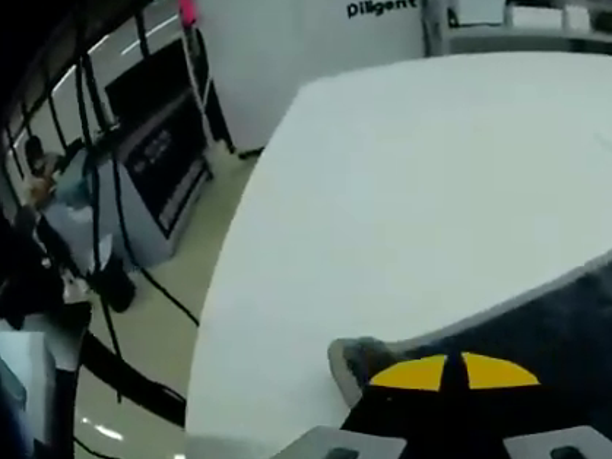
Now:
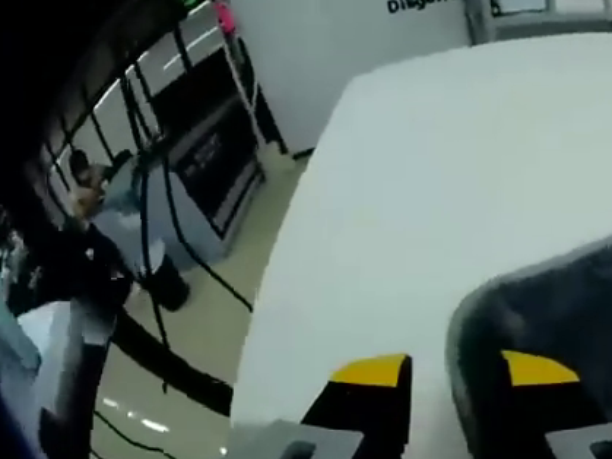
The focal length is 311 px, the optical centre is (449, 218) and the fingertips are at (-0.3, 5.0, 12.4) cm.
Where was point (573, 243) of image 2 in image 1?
[500, 281]
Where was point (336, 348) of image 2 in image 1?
[273, 361]
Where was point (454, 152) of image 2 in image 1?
[389, 168]
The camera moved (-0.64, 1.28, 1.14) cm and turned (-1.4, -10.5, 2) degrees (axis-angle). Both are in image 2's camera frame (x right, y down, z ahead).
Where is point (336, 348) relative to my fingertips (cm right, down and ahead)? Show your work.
In image 1: (273, 361)
Lens distortion: too large to triangulate
Estimated depth ~ 16.8 cm
Right of the camera ~ -6.9 cm
Down from the camera ~ 7.9 cm
Offset = (right, down, depth) - fingertips = (-6.9, 7.9, 16.8) - (-0.3, 5.0, 12.4) = (-6.6, 2.9, 4.4) cm
Is that point where the fingertips would close? no
